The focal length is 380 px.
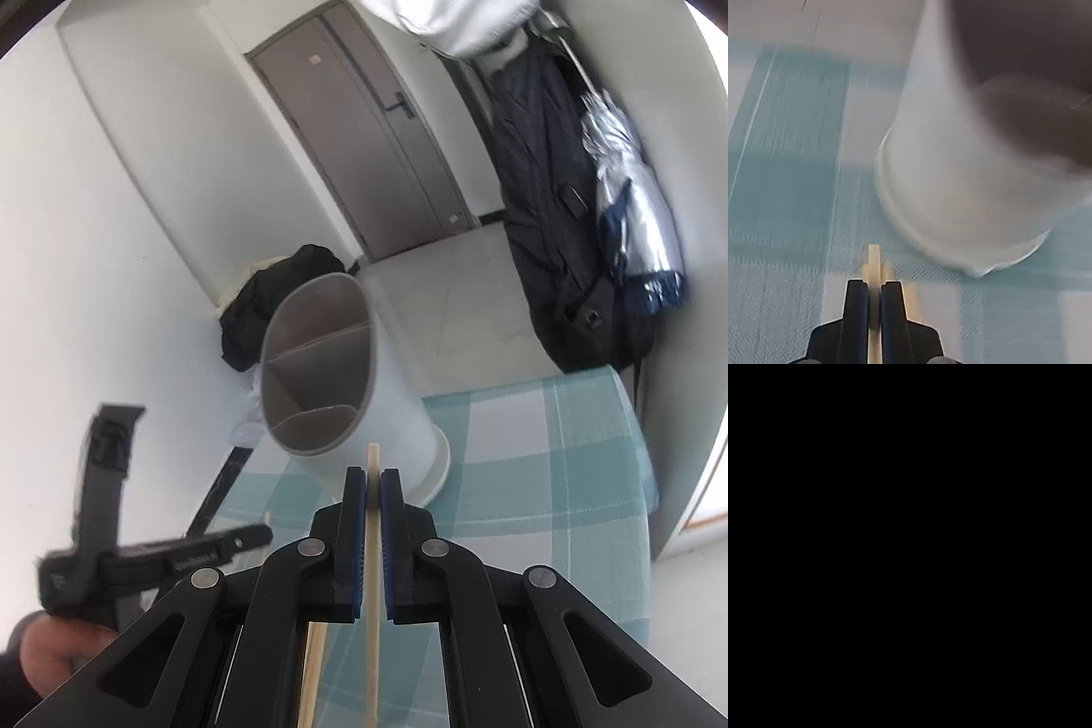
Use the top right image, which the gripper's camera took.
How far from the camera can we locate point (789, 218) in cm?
20.3

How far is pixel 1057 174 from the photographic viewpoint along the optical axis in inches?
5.85

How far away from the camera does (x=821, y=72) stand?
270 mm

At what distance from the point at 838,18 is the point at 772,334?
989 mm

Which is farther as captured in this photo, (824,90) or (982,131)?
(824,90)

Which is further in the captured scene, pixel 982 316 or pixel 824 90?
pixel 824 90

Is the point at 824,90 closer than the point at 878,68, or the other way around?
the point at 824,90

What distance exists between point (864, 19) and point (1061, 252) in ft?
3.126

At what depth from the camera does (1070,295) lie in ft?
0.739

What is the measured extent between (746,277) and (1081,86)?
7.85 inches

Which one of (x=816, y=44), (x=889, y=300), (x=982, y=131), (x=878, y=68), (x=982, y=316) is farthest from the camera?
(x=816, y=44)

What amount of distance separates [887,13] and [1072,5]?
1003 mm

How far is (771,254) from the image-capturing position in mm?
189

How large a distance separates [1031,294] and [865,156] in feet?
0.441

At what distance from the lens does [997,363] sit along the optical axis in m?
0.189

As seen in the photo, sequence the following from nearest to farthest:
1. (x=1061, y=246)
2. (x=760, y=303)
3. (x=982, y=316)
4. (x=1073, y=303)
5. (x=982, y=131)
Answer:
1. (x=982, y=131)
2. (x=760, y=303)
3. (x=982, y=316)
4. (x=1073, y=303)
5. (x=1061, y=246)

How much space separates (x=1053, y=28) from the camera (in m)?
0.165

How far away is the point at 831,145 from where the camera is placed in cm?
23.8

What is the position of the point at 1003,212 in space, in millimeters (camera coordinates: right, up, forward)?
(45, -14, 179)

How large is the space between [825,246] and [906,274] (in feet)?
0.152

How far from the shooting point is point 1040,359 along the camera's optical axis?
19.6 centimetres

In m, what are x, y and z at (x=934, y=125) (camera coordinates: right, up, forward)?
(0.011, 0.025, 0.168)

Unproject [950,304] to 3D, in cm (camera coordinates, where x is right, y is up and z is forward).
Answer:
(2.3, -6.7, 20.2)
